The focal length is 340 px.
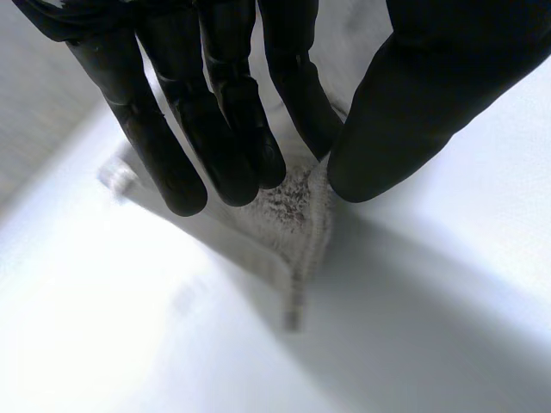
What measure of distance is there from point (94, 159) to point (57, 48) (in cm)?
20.9

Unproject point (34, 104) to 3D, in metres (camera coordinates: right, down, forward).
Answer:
(-0.431, -0.187, 0.597)

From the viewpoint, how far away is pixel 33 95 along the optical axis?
592 mm

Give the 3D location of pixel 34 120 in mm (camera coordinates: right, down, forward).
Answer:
(-438, -160, 605)

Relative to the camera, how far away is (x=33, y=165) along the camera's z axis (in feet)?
2.059

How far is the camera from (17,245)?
1.811ft

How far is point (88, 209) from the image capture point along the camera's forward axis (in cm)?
53.2

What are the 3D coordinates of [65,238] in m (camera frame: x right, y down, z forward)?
(-0.325, 0.045, 0.516)

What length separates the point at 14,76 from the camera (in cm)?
56.9

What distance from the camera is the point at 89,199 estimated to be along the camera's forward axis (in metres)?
0.544

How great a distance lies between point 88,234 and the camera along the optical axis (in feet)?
1.648

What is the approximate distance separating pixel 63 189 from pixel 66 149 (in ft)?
0.369

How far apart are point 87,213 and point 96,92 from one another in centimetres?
26.7

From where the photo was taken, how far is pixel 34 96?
59.4 cm

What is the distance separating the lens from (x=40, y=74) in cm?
58.9
